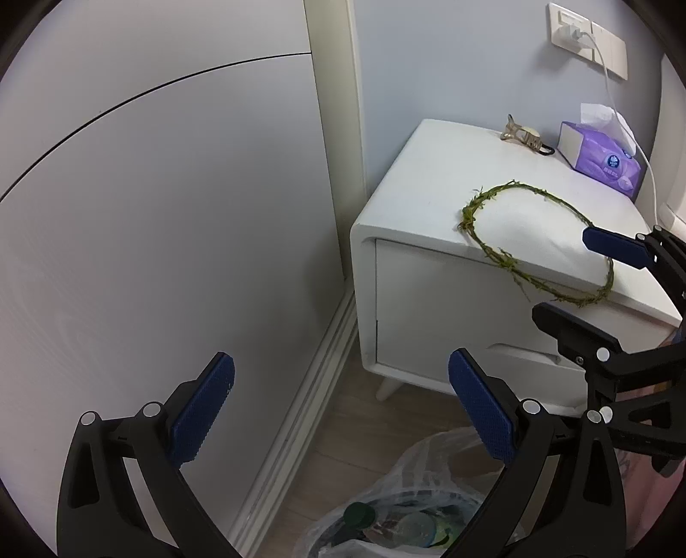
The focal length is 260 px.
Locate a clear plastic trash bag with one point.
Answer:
[411,506]

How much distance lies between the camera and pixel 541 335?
19.1 centimetres

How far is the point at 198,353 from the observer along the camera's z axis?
0.233 meters

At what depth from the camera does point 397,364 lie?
0.348 metres

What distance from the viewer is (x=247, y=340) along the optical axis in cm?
31.6

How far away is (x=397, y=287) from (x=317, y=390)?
1.349 ft

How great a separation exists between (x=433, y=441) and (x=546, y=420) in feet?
0.870

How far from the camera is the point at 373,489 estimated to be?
0.730 feet

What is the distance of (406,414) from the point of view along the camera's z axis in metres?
0.558

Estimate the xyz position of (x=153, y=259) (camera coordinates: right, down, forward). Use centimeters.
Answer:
(-14.5, -1.5, 16.6)

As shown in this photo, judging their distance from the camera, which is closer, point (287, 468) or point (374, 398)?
point (287, 468)

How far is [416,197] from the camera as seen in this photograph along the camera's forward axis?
7.95 inches

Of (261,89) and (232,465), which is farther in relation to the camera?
(232,465)

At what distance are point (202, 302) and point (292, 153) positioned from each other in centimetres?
21.3

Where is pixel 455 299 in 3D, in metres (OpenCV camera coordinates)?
(0.089, 0.016, 0.201)

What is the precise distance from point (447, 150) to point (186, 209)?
0.280 meters

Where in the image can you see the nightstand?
(428, 180)

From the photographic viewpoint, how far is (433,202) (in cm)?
19.6

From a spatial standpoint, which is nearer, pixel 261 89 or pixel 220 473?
pixel 261 89
